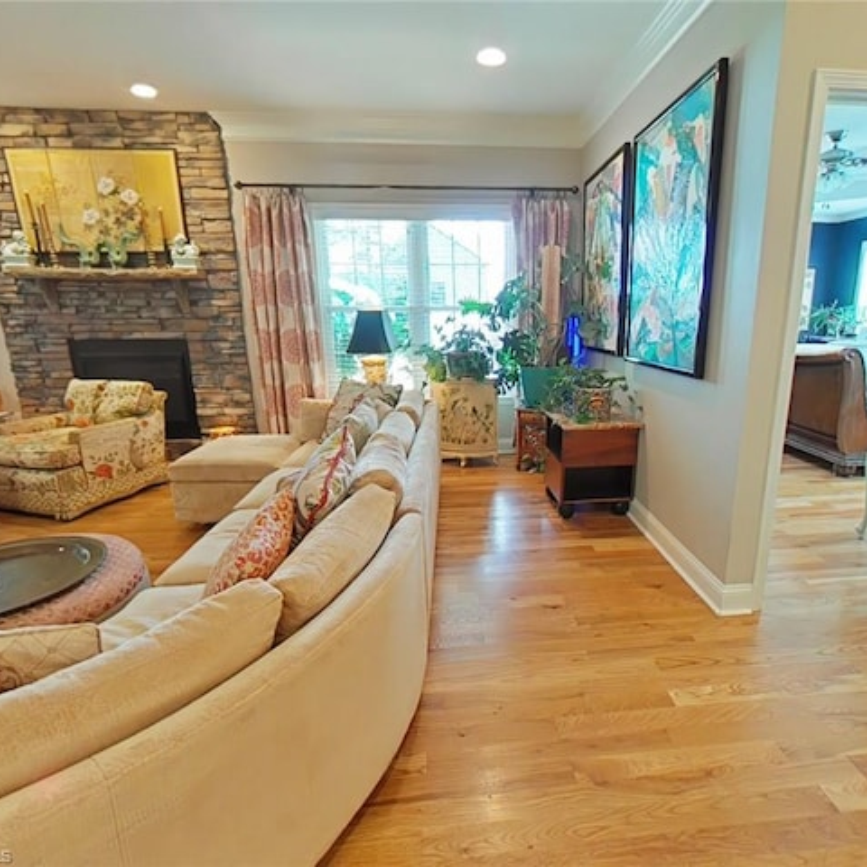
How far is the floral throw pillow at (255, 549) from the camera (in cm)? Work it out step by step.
Edges: (292, 492), (206, 596)
True size: about 37.0 cm
Apparent size = sqrt((292 - 206)^2 + (596 - 492)^2) = 135 px
Focal length: about 520 px
Depth = focal length * true size / apparent size = 520 * 37.0 / 135 = 142.5 cm
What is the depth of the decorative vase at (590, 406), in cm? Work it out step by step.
Edges: (573, 404), (611, 404)
True size: about 24.5 cm
Apparent size = 611 - 573 = 38 px
Depth = focal length * true size / apparent size = 520 * 24.5 / 38 = 335.3 cm
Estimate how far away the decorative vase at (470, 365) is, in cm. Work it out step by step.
Edges: (446, 367), (490, 367)
True size: about 36.1 cm
Apparent size = 490 - 446 = 44 px
Depth = focal length * true size / apparent size = 520 * 36.1 / 44 = 426.6 cm
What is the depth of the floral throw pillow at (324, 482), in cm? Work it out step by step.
Edges: (354, 441), (295, 533)
True size: about 35.3 cm
Apparent size = sqrt((354 - 295)^2 + (533 - 441)^2) = 109 px
Depth = focal length * true size / apparent size = 520 * 35.3 / 109 = 168.4 cm
